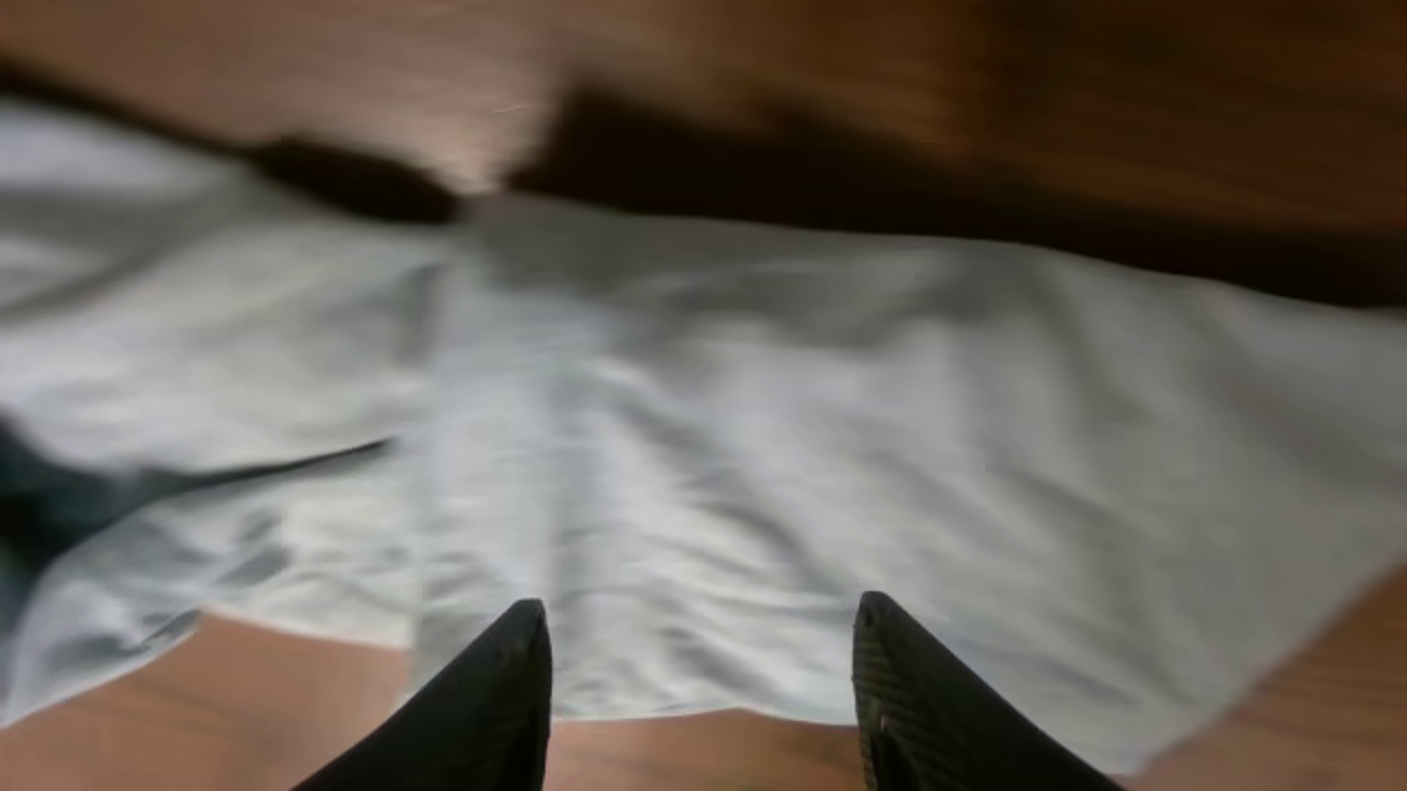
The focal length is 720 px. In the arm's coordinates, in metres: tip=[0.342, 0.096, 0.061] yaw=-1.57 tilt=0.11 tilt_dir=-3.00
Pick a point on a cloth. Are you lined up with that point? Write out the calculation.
Cloth: at (687, 427)
Where the gripper would land: (694, 441)
Error right in the image ≈ -0.001 m
Error up in the image ≈ 0.003 m
Image right, in the arm's axes = (cos(yaw), sin(yaw)) = (cos(-1.57), sin(-1.57)) = (0.001, -1.000)
Image up, in the arm's axes = (-sin(yaw), cos(yaw)) = (1.000, 0.001)
Move = error right × image right + error up × image up = -0.001 × (0.001, -1.000) + 0.003 × (1.000, 0.001) = (0.003, 0.001) m
New position = tip + move = (0.342, 0.096) + (0.003, 0.001) = (0.345, 0.097) m
Length of the move = √(0.003² + 0.001²) = 0.003 m
Lined up (within 0.02 m)? 0.003 < 0.02, so yes
